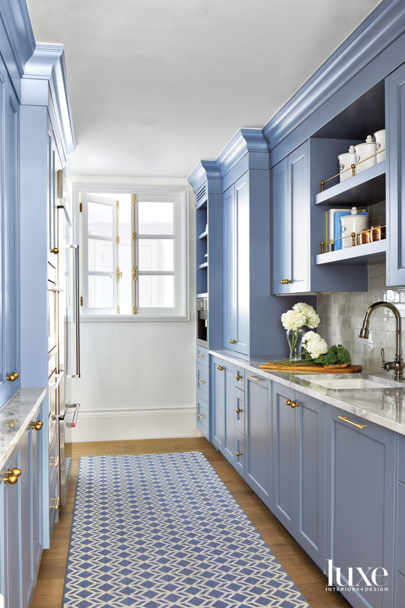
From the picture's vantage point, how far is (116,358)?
5.13 metres

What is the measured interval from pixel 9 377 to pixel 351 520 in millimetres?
1435

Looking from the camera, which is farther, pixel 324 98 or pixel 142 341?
pixel 142 341

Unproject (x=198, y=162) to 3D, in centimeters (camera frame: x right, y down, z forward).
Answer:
(-3, -125, 466)

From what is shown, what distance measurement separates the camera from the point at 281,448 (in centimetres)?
283

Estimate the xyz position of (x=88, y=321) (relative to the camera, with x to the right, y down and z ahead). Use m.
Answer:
(-1.10, 0.17, 5.07)

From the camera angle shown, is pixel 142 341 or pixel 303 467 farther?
pixel 142 341

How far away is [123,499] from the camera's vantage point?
11.5 ft

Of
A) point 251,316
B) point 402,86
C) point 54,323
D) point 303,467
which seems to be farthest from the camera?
point 251,316

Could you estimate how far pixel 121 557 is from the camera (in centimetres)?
268

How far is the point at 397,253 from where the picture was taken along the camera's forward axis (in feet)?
6.86

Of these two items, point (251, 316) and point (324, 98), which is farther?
point (251, 316)

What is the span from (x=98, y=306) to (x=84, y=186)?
1165 millimetres

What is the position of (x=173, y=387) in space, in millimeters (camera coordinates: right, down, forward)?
(-292, 839, 5246)

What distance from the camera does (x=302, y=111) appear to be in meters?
3.04

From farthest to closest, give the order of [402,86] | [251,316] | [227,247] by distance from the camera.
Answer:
[227,247] → [251,316] → [402,86]

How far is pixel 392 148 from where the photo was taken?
2121 millimetres

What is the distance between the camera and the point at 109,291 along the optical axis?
17.0 ft

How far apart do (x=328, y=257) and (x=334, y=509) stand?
4.33ft

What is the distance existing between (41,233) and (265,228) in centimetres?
171

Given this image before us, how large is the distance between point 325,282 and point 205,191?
1972mm

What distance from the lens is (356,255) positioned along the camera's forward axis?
2.54 m

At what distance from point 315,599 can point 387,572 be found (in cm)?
65
